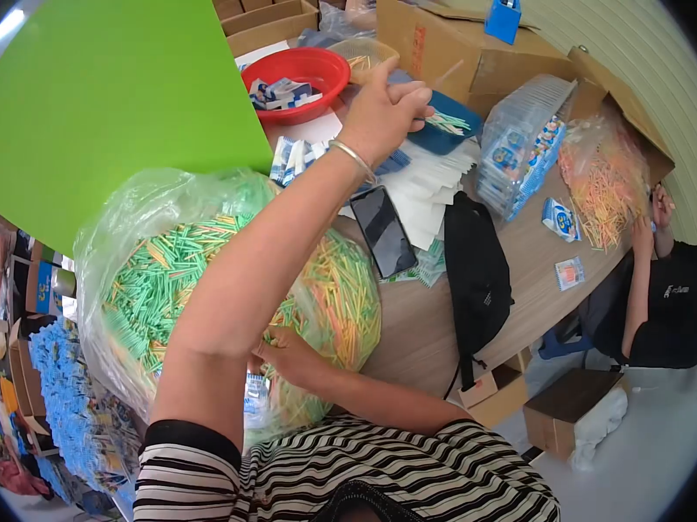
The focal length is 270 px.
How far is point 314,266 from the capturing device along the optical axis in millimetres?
434

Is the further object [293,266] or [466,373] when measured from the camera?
[466,373]

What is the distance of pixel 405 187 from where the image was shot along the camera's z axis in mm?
477

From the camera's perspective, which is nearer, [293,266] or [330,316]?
[293,266]

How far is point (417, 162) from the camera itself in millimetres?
469

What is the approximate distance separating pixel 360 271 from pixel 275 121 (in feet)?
1.37

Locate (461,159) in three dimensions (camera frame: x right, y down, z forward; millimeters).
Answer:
(240, -214, 500)

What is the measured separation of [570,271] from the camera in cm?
48.2

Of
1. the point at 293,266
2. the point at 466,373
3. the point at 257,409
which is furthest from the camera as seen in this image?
the point at 466,373

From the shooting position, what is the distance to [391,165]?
0.46 meters

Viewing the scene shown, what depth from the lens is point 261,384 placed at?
380mm

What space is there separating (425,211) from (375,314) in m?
0.21

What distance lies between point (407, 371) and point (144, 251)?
541mm

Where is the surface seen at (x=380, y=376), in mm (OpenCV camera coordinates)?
(59, 209, 449)

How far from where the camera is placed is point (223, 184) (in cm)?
43.4

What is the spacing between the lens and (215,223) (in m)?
0.45

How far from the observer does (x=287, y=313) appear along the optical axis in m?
0.43

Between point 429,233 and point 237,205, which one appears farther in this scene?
point 429,233

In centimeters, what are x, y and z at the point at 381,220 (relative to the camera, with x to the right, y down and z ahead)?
(9.0, -11.3, 73.2)

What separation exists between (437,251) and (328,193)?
327mm

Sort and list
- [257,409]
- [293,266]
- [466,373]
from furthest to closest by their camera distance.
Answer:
1. [466,373]
2. [257,409]
3. [293,266]

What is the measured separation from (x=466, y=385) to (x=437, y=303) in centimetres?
17.7

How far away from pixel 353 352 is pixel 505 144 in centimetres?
48.1
